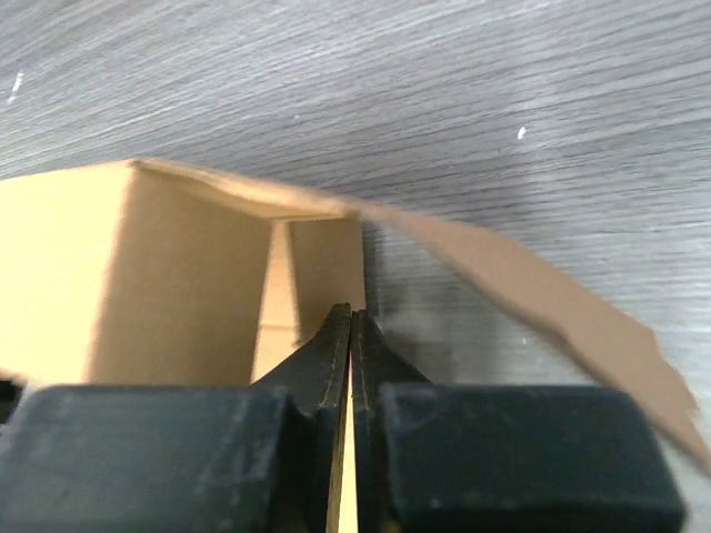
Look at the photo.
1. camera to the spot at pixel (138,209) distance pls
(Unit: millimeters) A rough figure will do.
88
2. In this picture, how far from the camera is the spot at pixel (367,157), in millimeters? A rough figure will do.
174
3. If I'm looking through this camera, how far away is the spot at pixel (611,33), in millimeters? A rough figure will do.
133
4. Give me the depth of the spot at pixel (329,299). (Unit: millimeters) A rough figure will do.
154
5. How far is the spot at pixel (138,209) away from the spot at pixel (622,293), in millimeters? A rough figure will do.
142
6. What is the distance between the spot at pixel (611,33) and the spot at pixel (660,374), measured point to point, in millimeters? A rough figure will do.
107
